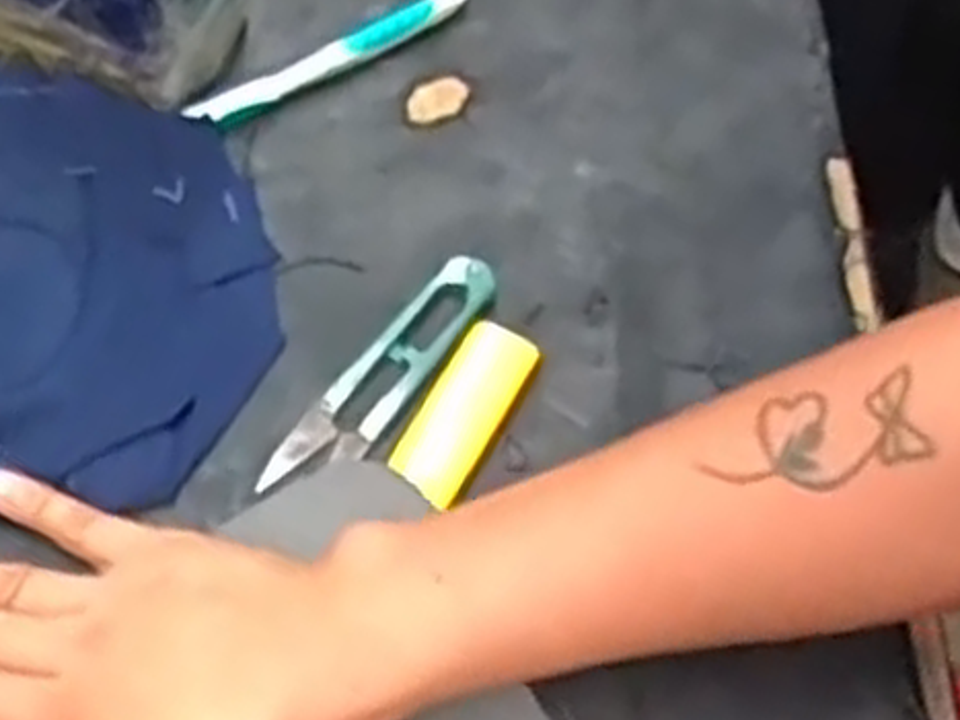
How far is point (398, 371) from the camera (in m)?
0.492
